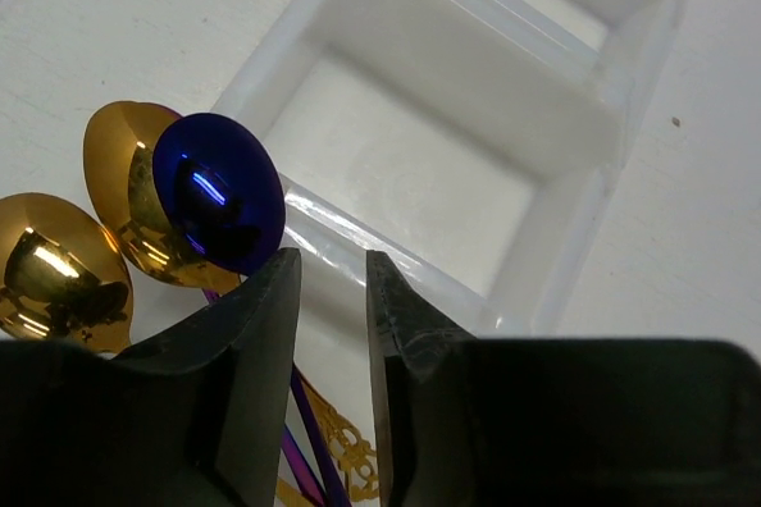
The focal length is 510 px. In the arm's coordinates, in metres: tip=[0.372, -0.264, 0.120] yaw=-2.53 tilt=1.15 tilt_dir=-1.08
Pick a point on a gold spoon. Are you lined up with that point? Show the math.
Gold spoon: pixel (123, 129)
Where the gripper would land if lowered straight down: (312, 271)
Offset right in the image ≈ -0.065 m
Offset up in the image ≈ 0.040 m
Image right, in the arm's axes = (cos(yaw), sin(yaw)) = (cos(-2.53), sin(-2.53)) = (-0.819, -0.574)
Image up, in the arm's axes = (-sin(yaw), cos(yaw)) = (0.574, -0.819)
Move = offset right × image right + offset up × image up = -0.065 × (-0.819, -0.574) + 0.040 × (0.574, -0.819) = (0.076, 0.005) m
Target = tip + move = (0.372, -0.264) + (0.076, 0.005) = (0.448, -0.259) m
Length of the move = √(0.076² + 0.005²) = 0.076 m
Lined up (within 0.02 m)? 0.076 ≥ 0.02, so no
